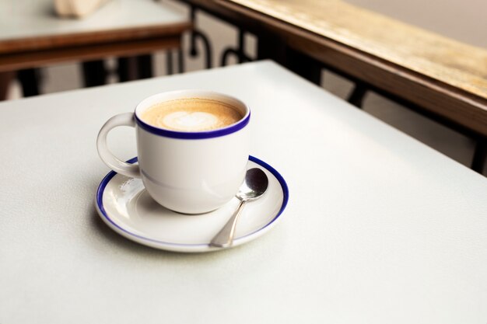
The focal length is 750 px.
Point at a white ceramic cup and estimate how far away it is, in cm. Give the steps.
Position in the image: (183, 157)
Edges: (96, 141), (246, 166)
Span in the image = sqrt((246 - 96)**2 + (166 - 141)**2) = 152 px
Actual span ~ 11.5 cm
Distance = focal length * actual span / span in the image = 750 * 11.5 / 152 = 56.7 cm
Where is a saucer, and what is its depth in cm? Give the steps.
Position in the image: (185, 228)
Edges: (99, 215), (282, 212)
Span in the image = sqrt((282 - 99)**2 + (215 - 212)**2) = 183 px
Actual span ~ 14.2 cm
Distance = focal length * actual span / span in the image = 750 * 14.2 / 183 = 58.2 cm
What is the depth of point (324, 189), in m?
0.654
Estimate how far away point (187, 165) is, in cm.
56.4
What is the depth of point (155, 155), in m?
0.567
